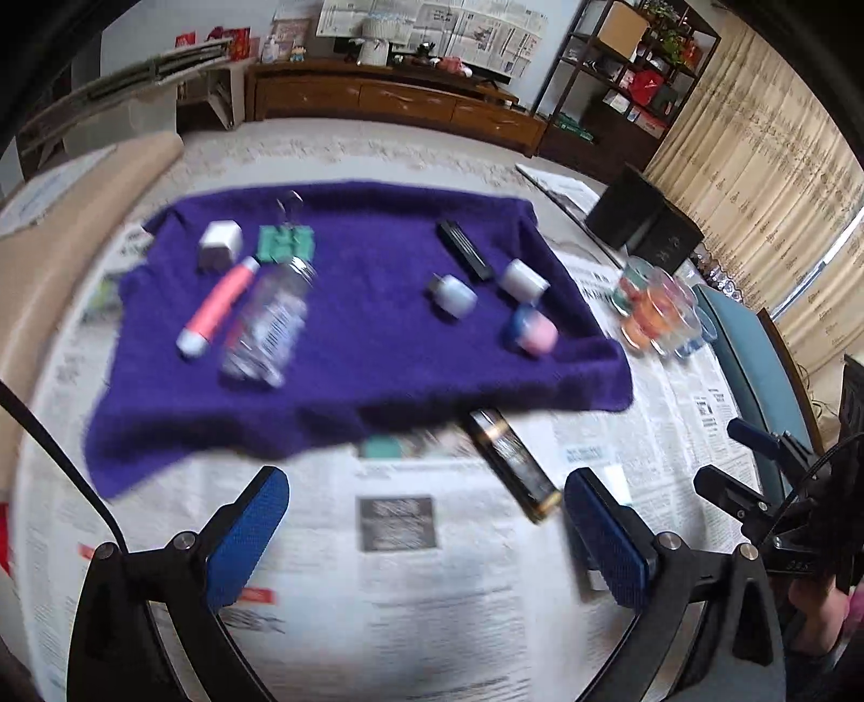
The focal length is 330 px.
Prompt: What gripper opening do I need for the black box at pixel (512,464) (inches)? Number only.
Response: 1.0

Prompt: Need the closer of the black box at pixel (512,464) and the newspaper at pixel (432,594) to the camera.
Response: newspaper

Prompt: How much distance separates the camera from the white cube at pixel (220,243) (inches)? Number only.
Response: 7.5

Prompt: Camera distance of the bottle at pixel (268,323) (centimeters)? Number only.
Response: 15.8

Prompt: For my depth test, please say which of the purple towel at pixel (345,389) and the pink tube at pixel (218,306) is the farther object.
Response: pink tube

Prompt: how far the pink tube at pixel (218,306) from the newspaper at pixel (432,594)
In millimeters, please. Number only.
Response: 211

